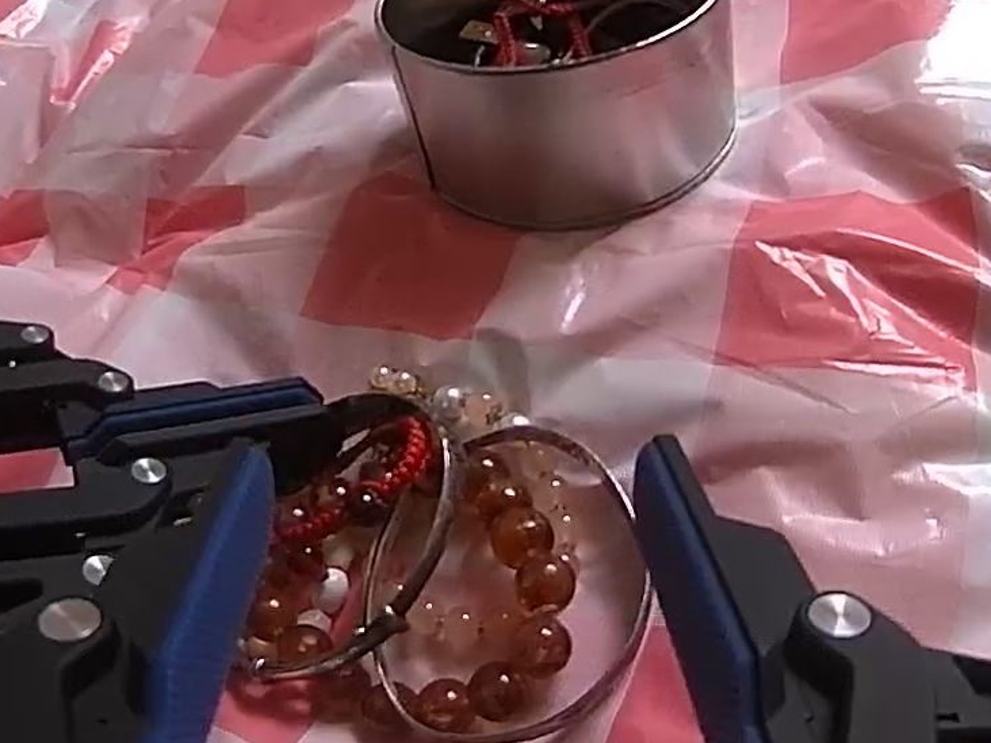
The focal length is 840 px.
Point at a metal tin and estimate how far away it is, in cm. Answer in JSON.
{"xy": [603, 138], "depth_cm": 20.1}
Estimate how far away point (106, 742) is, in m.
0.063
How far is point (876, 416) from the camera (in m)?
0.145
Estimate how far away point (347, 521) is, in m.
0.175
